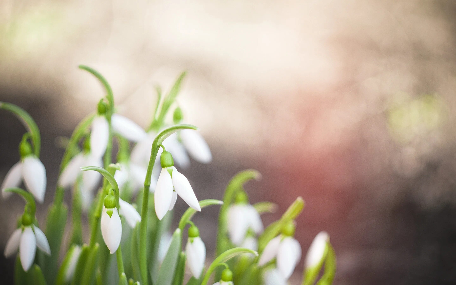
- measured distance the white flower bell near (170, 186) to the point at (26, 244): 0.079 meters
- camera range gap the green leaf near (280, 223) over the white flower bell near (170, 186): 0.043 meters
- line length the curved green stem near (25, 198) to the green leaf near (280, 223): 0.119 meters
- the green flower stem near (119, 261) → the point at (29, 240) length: 0.046 meters
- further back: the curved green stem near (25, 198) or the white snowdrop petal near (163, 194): the curved green stem
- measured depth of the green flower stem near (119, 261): 0.164 meters
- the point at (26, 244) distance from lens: 0.177 meters
